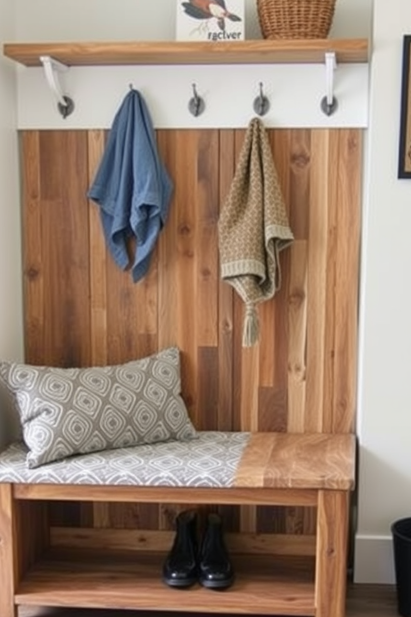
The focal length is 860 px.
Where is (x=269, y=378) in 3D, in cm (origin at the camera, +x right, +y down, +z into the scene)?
(22, 24, 301)

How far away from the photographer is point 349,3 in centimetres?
289

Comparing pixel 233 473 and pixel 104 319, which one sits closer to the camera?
pixel 233 473

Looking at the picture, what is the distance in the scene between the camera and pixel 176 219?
9.79 feet

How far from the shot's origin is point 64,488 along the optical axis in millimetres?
2548

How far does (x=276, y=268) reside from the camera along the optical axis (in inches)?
111

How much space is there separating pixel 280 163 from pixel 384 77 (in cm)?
44

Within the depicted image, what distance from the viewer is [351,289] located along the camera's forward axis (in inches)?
116

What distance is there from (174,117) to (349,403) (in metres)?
1.16

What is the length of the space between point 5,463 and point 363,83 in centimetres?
169

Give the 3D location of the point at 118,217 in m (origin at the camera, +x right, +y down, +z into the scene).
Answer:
(-0.29, -0.31, 2.88)

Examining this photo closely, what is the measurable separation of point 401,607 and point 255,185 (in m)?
1.42

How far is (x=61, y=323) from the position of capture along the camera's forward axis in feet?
10.1

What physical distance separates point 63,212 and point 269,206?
0.76m

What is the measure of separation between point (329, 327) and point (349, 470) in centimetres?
59

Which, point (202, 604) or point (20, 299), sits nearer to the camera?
point (202, 604)

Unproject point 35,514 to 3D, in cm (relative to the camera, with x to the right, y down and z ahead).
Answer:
(-59, 71, 294)

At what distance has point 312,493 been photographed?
2.50 metres

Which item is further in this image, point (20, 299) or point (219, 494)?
point (20, 299)

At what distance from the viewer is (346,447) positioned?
9.22 feet

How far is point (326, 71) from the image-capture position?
277 centimetres
